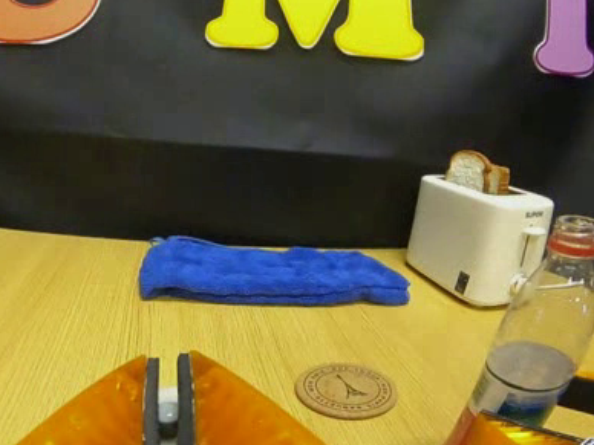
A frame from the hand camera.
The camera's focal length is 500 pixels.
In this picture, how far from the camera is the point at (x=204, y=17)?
Approximately 66 cm.
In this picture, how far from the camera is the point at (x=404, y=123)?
Approximately 72 cm.
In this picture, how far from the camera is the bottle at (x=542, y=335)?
Approximately 22 cm.
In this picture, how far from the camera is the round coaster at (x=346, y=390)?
Approximately 40 cm.
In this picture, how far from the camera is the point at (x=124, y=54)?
Approximately 65 cm.
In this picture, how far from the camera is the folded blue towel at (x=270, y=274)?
Approximately 60 cm.
